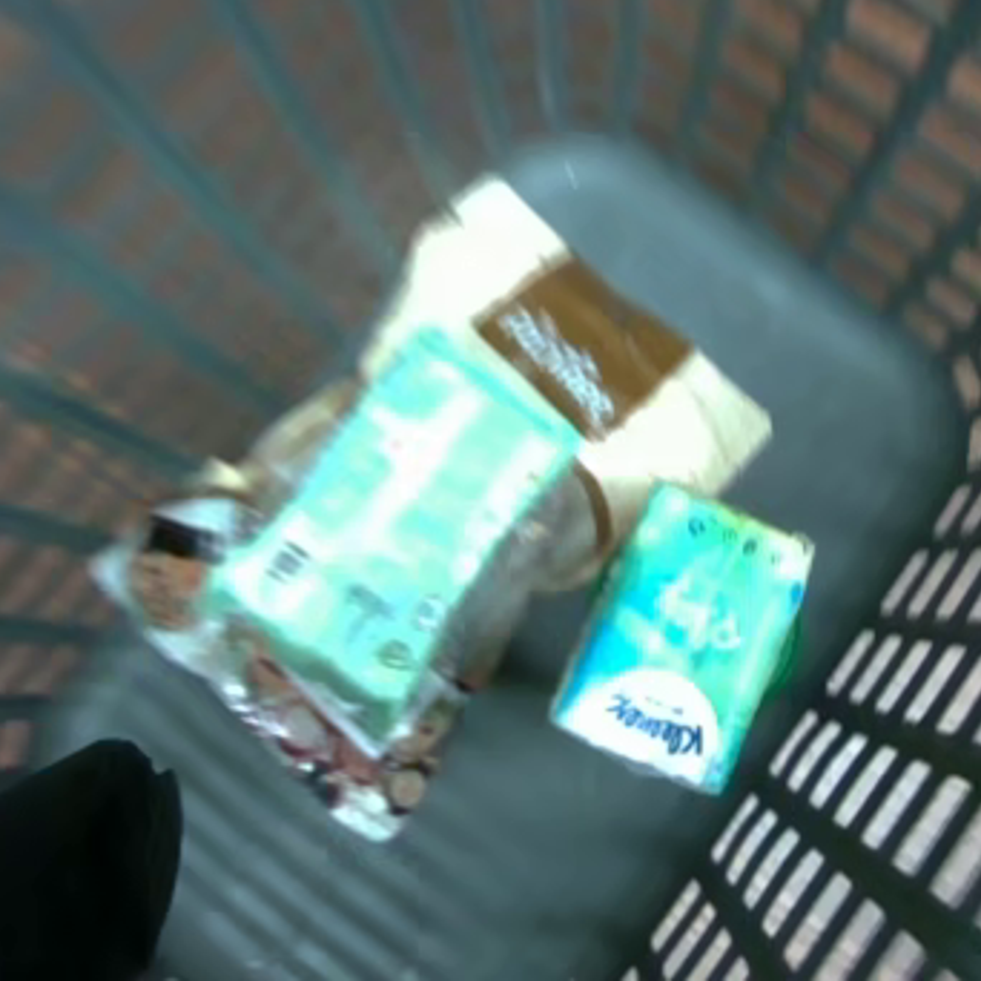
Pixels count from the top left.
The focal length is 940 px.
- the teal box at column 695, row 612 grasp width: 2.0in.
- est. length of the teal box at column 695, row 612: 2.9in.
- distance from camera to the teal box at column 695, row 612: 10.2in.
